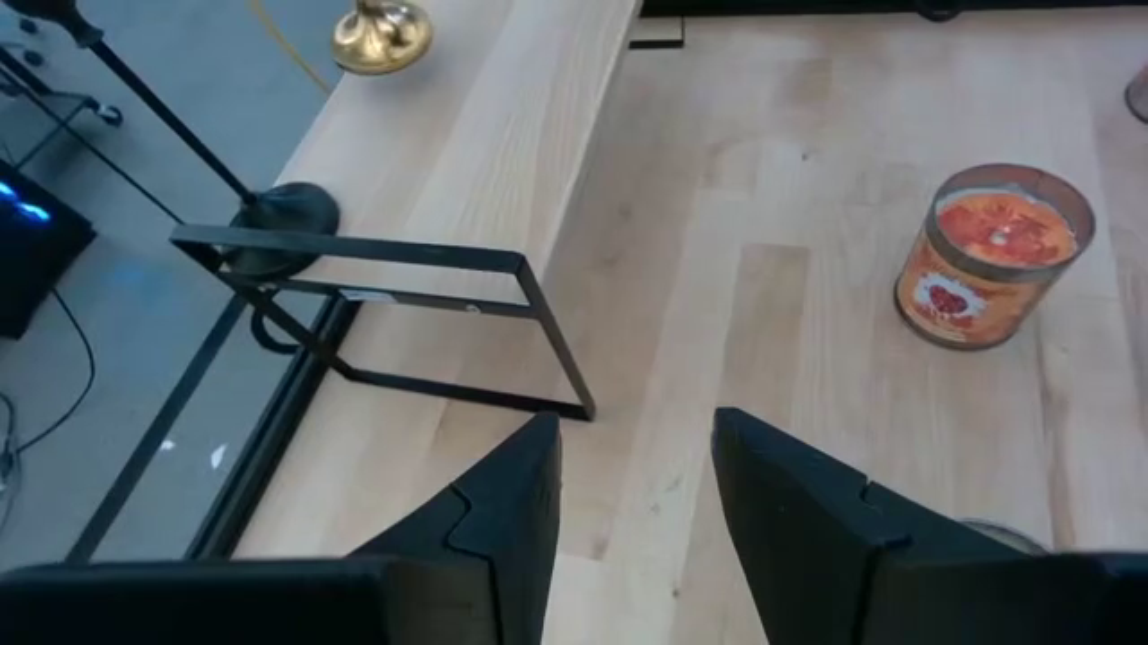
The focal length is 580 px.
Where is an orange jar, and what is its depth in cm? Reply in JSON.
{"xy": [1010, 223], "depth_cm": 32.7}
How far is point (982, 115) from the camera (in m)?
0.461
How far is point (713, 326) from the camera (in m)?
0.416
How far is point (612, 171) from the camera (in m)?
0.512
